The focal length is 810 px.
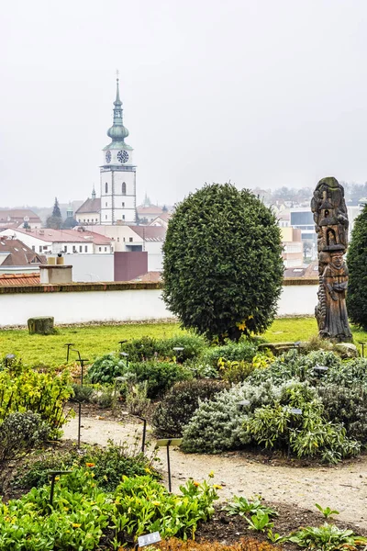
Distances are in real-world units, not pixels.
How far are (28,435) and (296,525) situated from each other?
2456 mm

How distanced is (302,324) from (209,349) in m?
7.67

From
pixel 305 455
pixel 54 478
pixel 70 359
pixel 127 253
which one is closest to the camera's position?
pixel 54 478

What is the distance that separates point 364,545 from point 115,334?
1309 centimetres

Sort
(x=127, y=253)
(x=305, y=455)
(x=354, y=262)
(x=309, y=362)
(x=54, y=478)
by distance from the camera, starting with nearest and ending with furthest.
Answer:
(x=54, y=478) → (x=305, y=455) → (x=309, y=362) → (x=354, y=262) → (x=127, y=253)

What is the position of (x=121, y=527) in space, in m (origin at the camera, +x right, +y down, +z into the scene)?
(-0.42, 1.69, 5.44)

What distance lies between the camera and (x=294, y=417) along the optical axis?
314 inches

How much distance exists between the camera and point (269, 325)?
15734mm

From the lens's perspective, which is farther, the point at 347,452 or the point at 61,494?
the point at 347,452

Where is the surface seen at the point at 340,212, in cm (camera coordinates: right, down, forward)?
(298, -119, 1533)

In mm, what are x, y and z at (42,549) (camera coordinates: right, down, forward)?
(-879, 1710, 5047)

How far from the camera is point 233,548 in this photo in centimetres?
511

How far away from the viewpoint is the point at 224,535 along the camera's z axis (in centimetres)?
561

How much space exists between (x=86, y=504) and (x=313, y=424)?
3.08 metres

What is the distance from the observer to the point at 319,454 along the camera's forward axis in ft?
25.6

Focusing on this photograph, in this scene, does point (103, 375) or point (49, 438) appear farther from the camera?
point (103, 375)

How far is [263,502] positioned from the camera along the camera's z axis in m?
6.32

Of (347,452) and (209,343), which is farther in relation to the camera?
(209,343)

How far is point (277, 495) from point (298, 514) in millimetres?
570

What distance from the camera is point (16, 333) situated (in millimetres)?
18203

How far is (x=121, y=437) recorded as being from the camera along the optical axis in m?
8.55

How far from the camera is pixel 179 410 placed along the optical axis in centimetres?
874

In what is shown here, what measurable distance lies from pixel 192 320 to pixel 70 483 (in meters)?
9.09
